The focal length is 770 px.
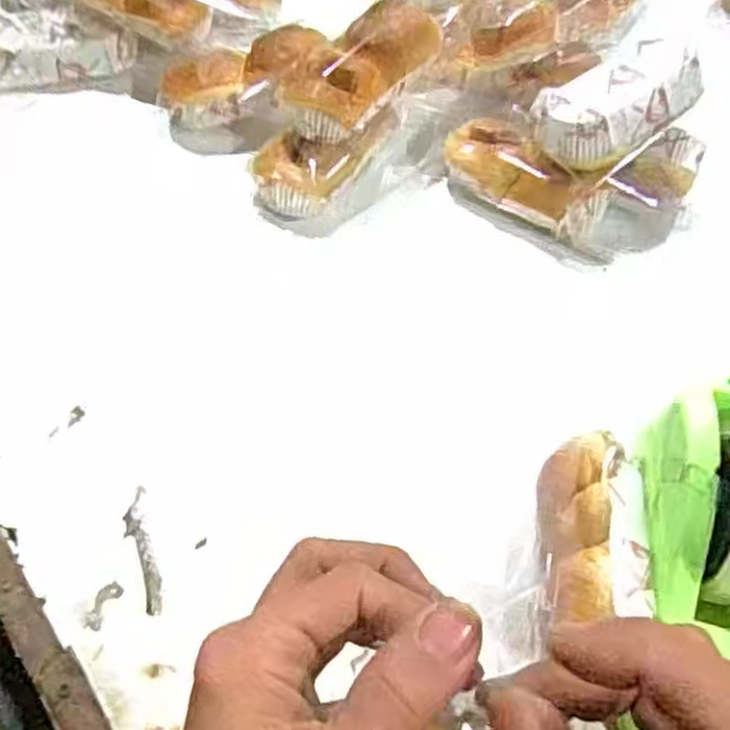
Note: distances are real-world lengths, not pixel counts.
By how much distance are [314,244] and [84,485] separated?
26.1cm

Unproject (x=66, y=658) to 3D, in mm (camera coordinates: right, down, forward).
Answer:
(-164, 161, 419)

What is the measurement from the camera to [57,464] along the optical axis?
495 millimetres

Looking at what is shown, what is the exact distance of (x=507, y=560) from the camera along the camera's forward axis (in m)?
0.481

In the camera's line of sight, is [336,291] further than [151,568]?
Yes

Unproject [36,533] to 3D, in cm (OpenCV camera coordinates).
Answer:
(-20.1, 10.3, 46.7)

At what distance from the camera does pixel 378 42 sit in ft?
1.984

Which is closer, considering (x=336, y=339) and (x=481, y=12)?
(x=336, y=339)

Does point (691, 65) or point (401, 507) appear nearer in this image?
point (401, 507)

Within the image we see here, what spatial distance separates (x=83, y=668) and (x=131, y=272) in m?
0.304

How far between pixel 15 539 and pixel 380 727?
0.344m

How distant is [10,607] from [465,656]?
327 millimetres

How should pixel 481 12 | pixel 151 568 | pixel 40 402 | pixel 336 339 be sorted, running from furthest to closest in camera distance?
pixel 481 12, pixel 336 339, pixel 40 402, pixel 151 568

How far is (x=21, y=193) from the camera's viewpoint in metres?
0.647

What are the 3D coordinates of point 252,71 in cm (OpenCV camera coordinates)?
(-9.7, -25.2, 66.4)

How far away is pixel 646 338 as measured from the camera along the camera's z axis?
1.968 ft

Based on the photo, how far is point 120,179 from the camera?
26.01 inches

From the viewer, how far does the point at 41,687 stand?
405 millimetres

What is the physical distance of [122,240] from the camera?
24.51 inches

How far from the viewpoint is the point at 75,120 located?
694mm

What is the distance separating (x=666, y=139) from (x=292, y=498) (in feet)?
1.347

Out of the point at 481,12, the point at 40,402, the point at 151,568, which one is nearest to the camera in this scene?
the point at 151,568

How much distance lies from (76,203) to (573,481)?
0.460 metres
